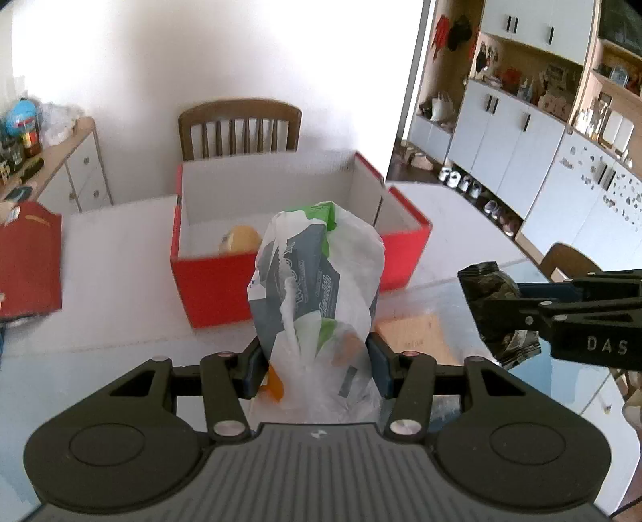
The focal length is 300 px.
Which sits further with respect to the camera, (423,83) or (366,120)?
(423,83)

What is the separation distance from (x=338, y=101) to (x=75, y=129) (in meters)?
1.023

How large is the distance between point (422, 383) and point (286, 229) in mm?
83

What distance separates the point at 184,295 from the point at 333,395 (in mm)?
207

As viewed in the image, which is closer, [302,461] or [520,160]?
[302,461]

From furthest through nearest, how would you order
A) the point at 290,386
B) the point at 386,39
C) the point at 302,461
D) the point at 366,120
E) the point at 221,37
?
the point at 366,120, the point at 386,39, the point at 221,37, the point at 290,386, the point at 302,461

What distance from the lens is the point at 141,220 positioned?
17.58 inches

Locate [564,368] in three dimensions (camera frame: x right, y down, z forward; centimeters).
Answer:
(36.7, 14.9, 31.2)

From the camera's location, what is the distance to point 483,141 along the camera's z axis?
1994 mm

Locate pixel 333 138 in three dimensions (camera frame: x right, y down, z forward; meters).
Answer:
(0.072, -0.547, 1.201)

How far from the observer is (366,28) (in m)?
0.875

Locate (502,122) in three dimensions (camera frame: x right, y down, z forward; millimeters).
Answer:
(1403, -1088, 1753)

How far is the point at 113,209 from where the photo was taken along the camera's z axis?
46.0cm

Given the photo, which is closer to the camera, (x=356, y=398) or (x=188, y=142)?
(x=356, y=398)

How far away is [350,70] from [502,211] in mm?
1732

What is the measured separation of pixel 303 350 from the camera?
108mm

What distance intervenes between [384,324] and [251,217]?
0.275 m

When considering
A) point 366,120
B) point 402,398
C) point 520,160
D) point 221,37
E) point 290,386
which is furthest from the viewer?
point 520,160

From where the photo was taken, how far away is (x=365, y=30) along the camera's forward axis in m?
0.881

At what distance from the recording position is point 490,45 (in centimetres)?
166.4

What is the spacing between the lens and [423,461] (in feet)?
0.156

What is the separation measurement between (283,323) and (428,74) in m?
3.209

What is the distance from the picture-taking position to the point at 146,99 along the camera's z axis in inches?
32.43
